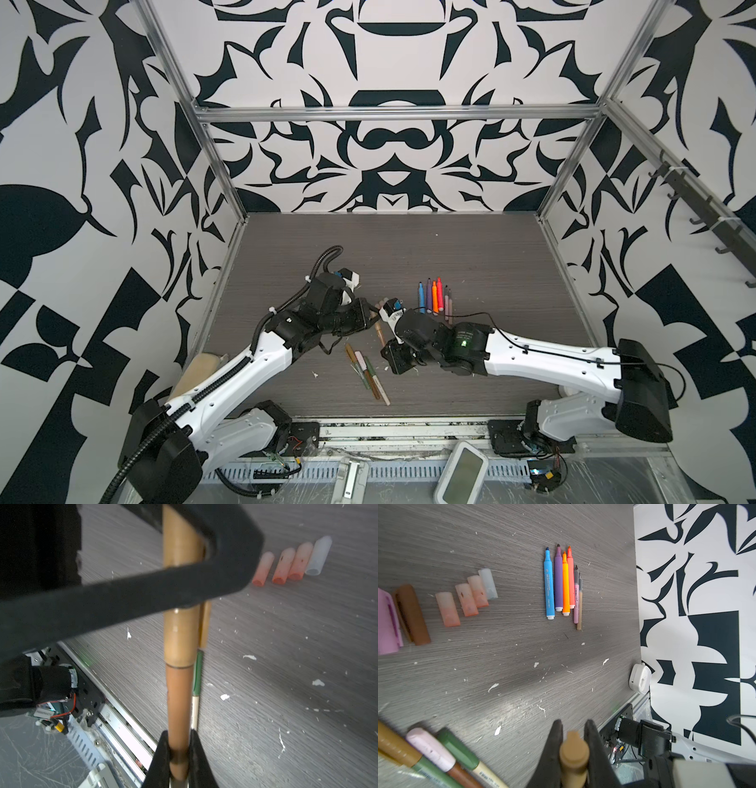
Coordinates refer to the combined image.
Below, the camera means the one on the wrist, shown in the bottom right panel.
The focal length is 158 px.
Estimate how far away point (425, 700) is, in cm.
17.4
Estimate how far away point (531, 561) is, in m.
0.278
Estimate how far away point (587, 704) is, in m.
0.385
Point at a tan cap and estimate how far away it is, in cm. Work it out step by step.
Position in the image: (574, 752)
Edge pixels: (559, 759), (588, 759)
Size in pixels = 588 − 559 = 29 px
Physical size ≈ 1.2 cm
Distance from the camera = focal length × physical size / size in pixels = 158 × 1.2 / 29 = 6.5 cm
